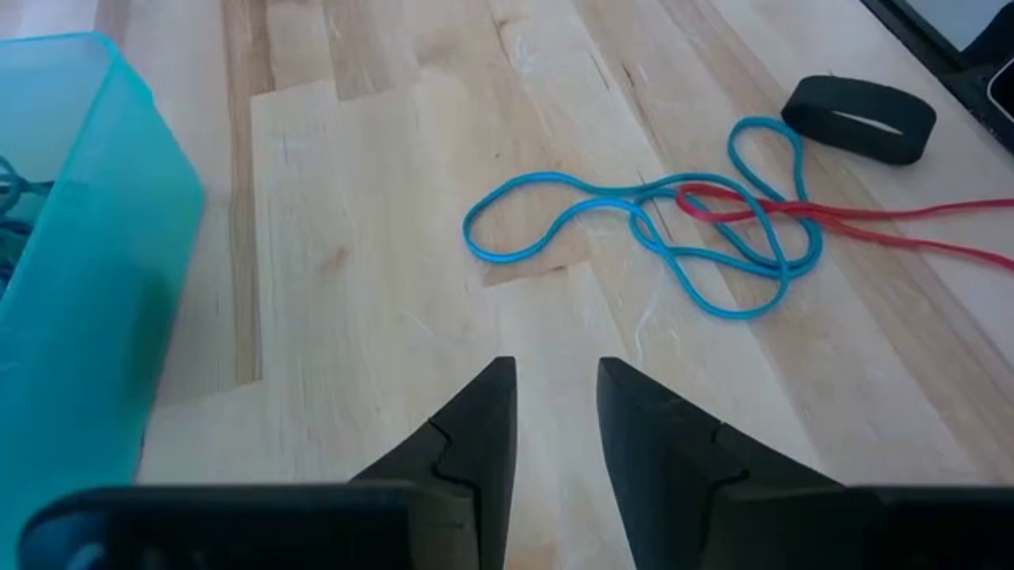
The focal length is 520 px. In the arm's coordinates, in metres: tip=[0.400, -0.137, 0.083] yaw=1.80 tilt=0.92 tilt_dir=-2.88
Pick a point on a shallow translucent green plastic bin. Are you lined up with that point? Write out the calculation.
Shallow translucent green plastic bin: pixel (89, 298)
Spot straight below the gripper: (551, 464)
Offset right in the image: about -0.144 m
Offset up in the image: about 0.041 m
Image right, in the arm's axes = (cos(yaw), sin(yaw)) = (cos(1.80), sin(1.80)) = (-0.227, 0.974)
Image up, in the arm's axes = (-sin(yaw), cos(yaw)) = (-0.974, -0.227)
Move = offset right * image right + offset up * image up = -0.144 * (-0.227, 0.974) + 0.041 * (-0.974, -0.227) = (-0.007, -0.150) m
Goal = tip + move = (0.400, -0.137) + (-0.007, -0.150) = (0.393, -0.287) m
Length of the move = sqrt((-0.007)^2 + (-0.150)^2) = 0.150 m
Lined up (within 0.02 m)? 0.150 >= 0.02, so no
